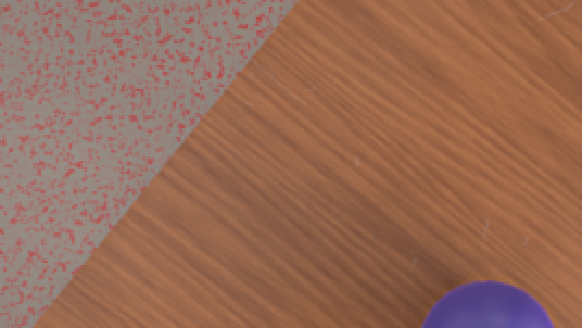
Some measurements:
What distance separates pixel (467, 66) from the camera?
0.201 m
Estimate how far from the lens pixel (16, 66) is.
0.219 m
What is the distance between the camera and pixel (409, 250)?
0.195 m
